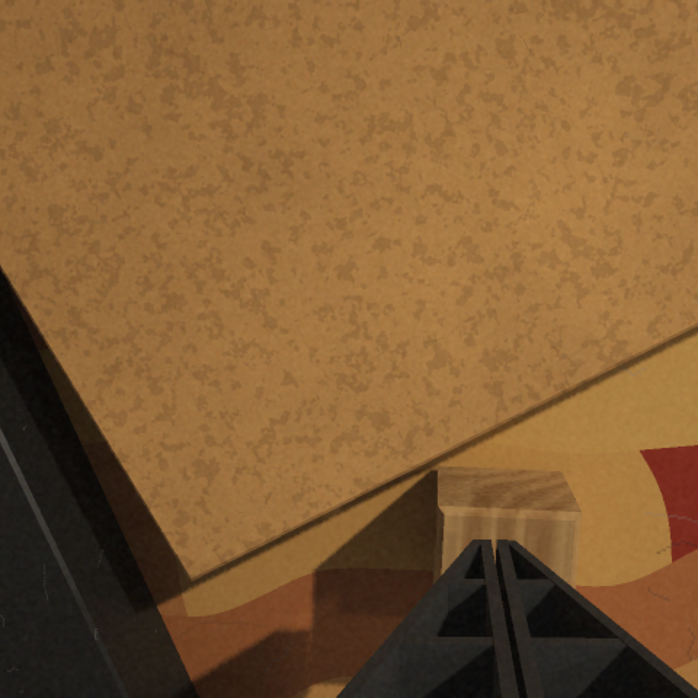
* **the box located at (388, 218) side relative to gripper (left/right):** left
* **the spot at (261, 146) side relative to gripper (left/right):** left
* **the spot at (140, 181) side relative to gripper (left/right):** left
